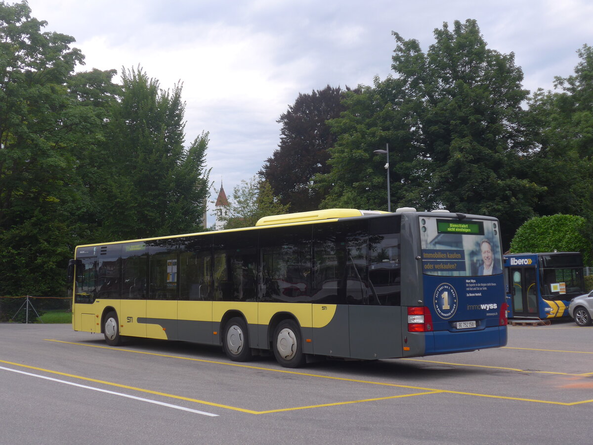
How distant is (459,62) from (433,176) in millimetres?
8378

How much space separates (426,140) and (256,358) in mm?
29344

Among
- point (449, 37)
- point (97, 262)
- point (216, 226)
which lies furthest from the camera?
point (216, 226)

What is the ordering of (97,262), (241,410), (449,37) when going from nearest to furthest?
(241,410) → (97,262) → (449,37)

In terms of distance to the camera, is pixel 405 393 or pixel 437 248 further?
pixel 437 248

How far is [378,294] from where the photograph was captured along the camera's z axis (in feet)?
37.9

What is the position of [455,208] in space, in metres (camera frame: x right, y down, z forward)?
(9.30, -0.79, 38.09)

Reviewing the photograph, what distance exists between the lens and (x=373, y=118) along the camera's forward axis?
4250 cm

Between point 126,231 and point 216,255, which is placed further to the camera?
point 126,231

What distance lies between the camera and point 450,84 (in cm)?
4153

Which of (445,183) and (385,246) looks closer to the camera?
(385,246)

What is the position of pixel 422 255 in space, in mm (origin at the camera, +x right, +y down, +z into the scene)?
(2157, 564, 11195)

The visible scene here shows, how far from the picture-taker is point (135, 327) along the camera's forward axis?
705 inches

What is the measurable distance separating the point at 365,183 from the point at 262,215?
13.0 meters

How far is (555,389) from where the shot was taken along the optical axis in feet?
31.9

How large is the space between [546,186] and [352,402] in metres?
33.8

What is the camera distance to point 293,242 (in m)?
13.4

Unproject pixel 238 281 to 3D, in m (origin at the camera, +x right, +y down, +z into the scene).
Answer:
(-1.29, 1.33, 14.65)

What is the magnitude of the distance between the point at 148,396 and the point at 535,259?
2006cm

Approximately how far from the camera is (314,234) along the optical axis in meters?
12.9

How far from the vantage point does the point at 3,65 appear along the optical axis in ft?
103

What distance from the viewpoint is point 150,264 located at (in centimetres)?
1748

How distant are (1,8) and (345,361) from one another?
1119 inches
